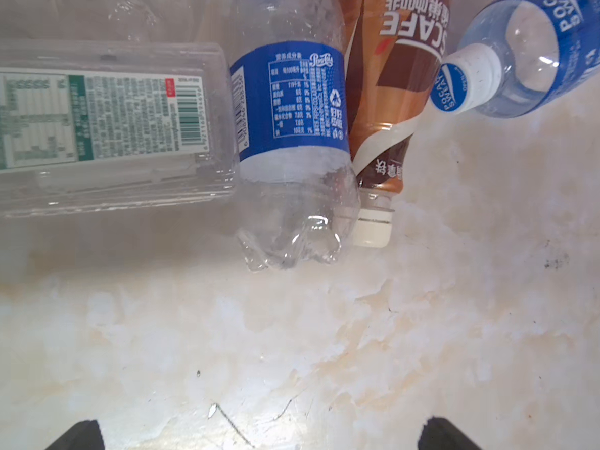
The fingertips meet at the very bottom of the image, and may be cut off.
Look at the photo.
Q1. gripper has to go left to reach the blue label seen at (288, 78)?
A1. No

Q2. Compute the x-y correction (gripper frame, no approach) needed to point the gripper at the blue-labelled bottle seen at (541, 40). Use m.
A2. 0.148m right and 0.099m up

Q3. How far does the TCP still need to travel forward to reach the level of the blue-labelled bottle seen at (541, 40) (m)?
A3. 0.137m

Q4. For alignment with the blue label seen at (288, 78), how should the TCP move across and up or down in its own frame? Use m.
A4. 0.014m right and 0.083m up

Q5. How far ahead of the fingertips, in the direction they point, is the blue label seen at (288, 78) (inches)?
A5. 3.6in

